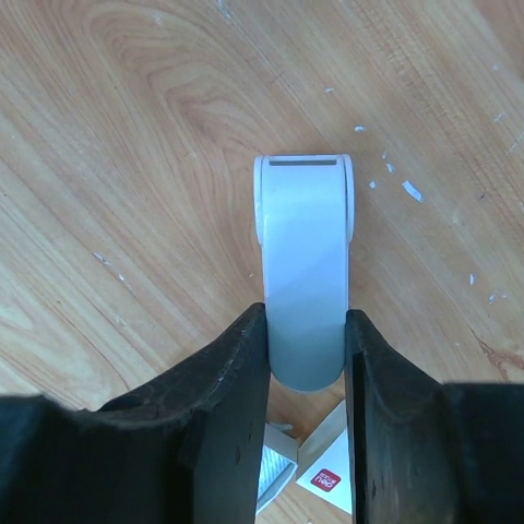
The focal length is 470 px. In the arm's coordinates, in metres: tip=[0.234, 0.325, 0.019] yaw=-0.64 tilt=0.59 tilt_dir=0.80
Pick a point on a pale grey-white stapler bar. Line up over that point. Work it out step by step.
Pale grey-white stapler bar: at (305, 229)
Going straight down, the gripper lands at: (307, 315)
Gap right in the picture ≈ -0.001 m
Gap up in the picture ≈ 0.033 m
Picture right, in the arm's axes = (cos(yaw), sin(yaw)) = (cos(-0.64), sin(-0.64)) = (0.802, -0.597)
Picture up, in the arm's axes = (-sin(yaw), cos(yaw)) = (0.597, 0.802)
Move = gap right · picture right + gap up · picture up = -0.001 · (0.802, -0.597) + 0.033 · (0.597, 0.802) = (0.019, 0.027) m
New position = tip + move = (0.234, 0.325) + (0.019, 0.027) = (0.253, 0.352) m
Length of the move = √(0.019² + 0.027²) = 0.033 m
Lined up to begin with (within 0.02 m)? 0.033 ≥ 0.02, so no
